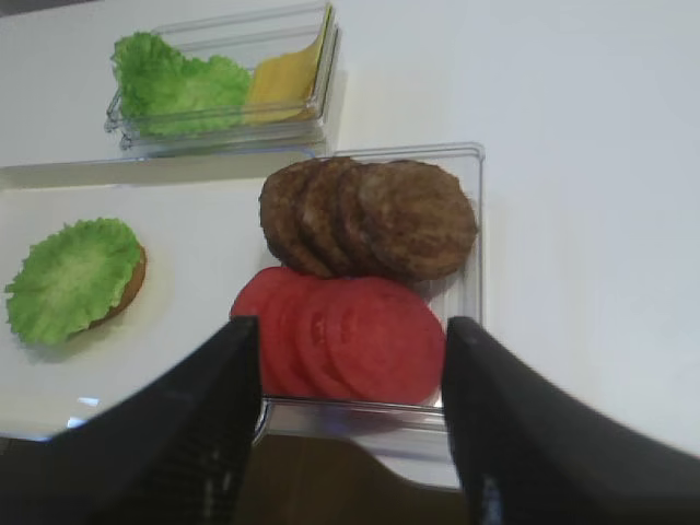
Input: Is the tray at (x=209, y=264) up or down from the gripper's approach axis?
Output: down
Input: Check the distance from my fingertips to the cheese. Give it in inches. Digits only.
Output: 16.5
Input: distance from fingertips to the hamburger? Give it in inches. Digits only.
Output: 15.2
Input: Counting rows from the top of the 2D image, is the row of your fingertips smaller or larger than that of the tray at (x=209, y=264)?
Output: Larger
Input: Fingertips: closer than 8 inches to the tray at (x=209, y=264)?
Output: Nope
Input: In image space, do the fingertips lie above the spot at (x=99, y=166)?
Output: Nope
